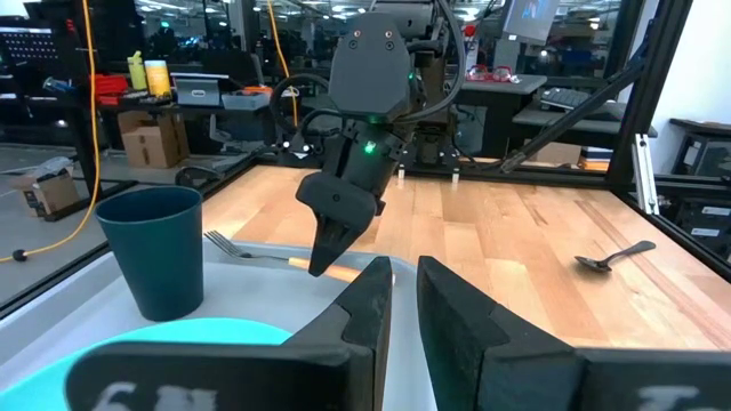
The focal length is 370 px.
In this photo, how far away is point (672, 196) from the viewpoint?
69.6 cm

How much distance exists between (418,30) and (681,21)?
20.58 inches

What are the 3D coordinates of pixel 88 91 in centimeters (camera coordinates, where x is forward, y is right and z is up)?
(206.8, -158.6, 66.6)

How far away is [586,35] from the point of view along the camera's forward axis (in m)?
3.39

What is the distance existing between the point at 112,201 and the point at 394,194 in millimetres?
453

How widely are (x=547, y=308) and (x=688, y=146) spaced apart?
3.54 metres

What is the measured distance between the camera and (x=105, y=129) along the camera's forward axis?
3548mm

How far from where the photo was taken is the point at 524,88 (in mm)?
1182

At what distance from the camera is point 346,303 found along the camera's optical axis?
0.07m

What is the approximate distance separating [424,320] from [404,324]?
0.28 metres

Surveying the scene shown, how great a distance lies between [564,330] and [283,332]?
266mm

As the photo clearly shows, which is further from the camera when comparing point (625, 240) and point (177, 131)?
point (177, 131)

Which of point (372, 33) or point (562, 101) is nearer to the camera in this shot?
point (372, 33)

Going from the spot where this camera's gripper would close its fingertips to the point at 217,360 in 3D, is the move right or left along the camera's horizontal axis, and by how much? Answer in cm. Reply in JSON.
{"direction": "left", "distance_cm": 2.5}

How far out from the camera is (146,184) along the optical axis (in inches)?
121.12

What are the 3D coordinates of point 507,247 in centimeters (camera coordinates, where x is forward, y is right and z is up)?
(50.9, 19.2, -5.2)

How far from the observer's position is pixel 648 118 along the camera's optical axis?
2.147ft

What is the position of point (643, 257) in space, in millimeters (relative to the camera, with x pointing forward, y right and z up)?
(491, 369, -64)

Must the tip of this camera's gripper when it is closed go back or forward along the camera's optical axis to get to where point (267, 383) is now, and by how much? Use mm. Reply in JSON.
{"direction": "back", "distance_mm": 73}

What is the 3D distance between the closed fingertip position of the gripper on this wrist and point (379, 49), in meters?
0.23

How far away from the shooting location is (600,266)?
0.45m

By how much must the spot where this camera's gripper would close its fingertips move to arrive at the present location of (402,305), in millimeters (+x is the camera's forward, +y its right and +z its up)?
(270, 25, -79)

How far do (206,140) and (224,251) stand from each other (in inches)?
136.61

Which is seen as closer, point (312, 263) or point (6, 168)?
point (312, 263)

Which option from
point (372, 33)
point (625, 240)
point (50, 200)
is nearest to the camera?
point (372, 33)

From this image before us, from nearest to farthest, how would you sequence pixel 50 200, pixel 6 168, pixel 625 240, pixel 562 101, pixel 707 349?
pixel 707 349, pixel 625 240, pixel 562 101, pixel 50 200, pixel 6 168

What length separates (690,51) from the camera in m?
2.73
